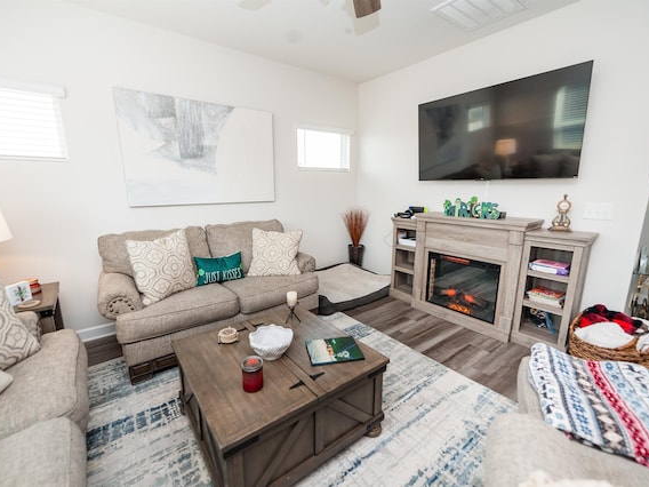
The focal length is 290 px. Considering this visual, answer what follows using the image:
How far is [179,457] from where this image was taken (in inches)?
55.4

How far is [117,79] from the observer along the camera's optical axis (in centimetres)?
239

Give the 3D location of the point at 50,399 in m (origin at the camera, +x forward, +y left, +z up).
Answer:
(1.14, 1.11, -0.63)

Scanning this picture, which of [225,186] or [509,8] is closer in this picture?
[509,8]

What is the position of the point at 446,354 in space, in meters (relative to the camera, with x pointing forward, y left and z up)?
(2.30, -0.95, -0.87)

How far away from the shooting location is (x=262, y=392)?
1250 millimetres

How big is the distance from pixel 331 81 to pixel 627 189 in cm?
310

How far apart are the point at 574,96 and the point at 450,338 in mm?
2070

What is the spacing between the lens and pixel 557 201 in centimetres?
247

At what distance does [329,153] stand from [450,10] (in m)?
1.99

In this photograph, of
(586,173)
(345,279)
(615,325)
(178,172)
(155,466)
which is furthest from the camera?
(345,279)

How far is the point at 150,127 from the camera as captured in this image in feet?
8.40

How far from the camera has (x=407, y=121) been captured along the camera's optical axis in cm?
349

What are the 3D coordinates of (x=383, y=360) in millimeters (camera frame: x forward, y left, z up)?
(1491, -297, -598)

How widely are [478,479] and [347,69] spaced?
12.5 feet

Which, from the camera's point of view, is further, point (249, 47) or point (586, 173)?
point (249, 47)

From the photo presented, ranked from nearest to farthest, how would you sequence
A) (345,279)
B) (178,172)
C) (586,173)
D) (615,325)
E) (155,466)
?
(155,466), (615,325), (586,173), (178,172), (345,279)

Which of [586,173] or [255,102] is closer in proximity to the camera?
[586,173]

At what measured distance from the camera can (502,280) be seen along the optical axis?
250 centimetres

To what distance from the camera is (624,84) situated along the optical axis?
2.10 m

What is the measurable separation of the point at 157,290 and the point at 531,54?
11.8 ft

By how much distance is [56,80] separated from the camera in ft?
7.10

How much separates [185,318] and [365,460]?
144cm
